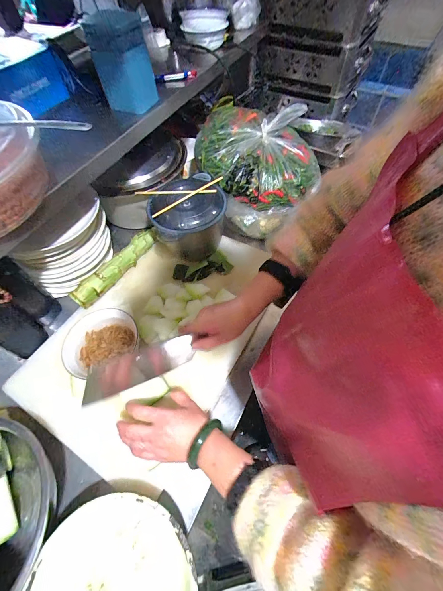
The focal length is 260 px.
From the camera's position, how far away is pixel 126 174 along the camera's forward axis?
0.624 m

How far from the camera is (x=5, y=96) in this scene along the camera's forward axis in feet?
1.666

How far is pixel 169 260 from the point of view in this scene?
714 mm

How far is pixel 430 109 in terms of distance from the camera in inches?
8.16

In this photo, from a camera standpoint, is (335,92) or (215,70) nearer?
(215,70)

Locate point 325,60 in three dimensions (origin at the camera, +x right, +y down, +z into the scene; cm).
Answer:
(34.4, -77.5, 85.7)

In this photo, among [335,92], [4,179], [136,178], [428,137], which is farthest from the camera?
[335,92]

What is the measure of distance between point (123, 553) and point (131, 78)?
0.883 meters

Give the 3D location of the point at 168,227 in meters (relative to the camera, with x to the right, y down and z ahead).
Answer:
(-0.117, -0.151, 0.577)

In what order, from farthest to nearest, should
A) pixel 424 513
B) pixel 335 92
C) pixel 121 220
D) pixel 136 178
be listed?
pixel 335 92 > pixel 121 220 > pixel 136 178 > pixel 424 513

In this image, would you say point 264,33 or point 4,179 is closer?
point 4,179

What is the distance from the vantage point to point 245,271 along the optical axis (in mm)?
679

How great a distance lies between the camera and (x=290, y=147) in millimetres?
676

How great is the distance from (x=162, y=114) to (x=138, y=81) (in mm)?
91

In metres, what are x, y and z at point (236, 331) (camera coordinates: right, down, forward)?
(0.025, 0.060, 0.431)

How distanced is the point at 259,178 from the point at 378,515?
25.35 inches

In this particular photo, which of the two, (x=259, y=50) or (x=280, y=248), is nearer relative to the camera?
(x=280, y=248)

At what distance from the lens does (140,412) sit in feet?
1.326

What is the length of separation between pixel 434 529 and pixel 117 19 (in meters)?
0.715

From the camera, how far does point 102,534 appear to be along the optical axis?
431mm

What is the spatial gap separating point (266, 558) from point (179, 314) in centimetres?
42.9

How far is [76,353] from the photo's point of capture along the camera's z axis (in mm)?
534

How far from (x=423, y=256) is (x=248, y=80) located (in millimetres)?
979
